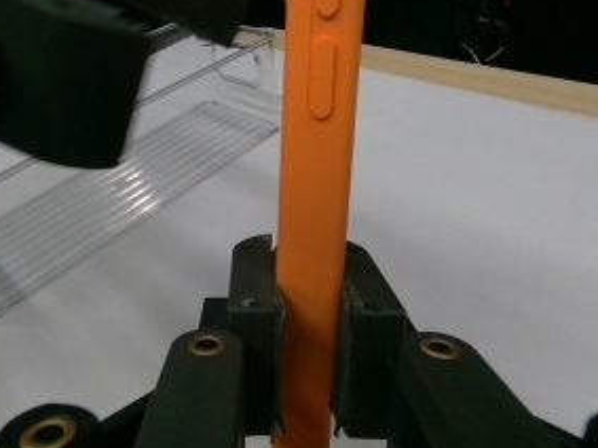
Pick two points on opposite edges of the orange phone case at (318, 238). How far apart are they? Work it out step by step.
True span ≈ 1.1 cm
Opposite edges: (278, 237), (346, 239)
Span in pixels = √((346 − 278)² + (239 − 237)²) = 68 px
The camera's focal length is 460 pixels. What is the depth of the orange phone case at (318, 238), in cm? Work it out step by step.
Distance = focal length × true span / span in pixels = 460 × 1.1 / 68 = 7.4 cm
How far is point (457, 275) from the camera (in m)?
0.23
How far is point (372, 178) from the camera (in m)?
0.30
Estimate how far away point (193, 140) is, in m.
0.37
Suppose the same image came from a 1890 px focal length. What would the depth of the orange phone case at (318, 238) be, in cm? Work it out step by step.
Distance = focal length × true span / span in pixels = 1890 × 1.1 / 68 = 30.6 cm
